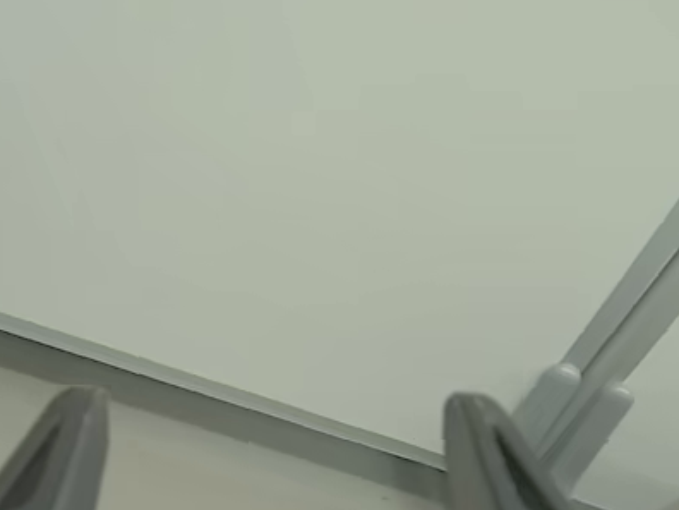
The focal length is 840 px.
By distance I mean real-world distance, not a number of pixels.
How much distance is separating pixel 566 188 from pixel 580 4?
0.514ft

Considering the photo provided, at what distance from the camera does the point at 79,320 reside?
807 mm

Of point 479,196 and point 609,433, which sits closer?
point 479,196

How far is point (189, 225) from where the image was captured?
77.1cm

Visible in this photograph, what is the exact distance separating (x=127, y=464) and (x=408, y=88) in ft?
1.44

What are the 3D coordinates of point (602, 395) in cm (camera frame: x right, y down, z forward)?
(27.1, 14.7, 88.8)

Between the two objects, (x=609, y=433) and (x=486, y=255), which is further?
(x=609, y=433)

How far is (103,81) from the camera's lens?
0.70 meters

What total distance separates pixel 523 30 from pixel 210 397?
50.0cm

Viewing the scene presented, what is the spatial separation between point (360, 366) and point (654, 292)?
0.956 ft

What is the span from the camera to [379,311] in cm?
83.3

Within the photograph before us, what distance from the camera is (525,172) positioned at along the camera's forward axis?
0.78 meters

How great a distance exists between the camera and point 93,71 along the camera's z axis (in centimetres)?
69.7

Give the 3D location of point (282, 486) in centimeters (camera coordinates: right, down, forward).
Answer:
(-5.9, 24.6, 87.4)

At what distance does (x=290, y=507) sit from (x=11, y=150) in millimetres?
446

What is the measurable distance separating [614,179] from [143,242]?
42.6 centimetres

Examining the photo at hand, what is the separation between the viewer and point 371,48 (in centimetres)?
71.4

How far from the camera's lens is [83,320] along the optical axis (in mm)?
807

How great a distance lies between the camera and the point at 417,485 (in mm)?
980

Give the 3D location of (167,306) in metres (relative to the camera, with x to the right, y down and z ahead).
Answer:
(-0.166, 0.049, 0.807)
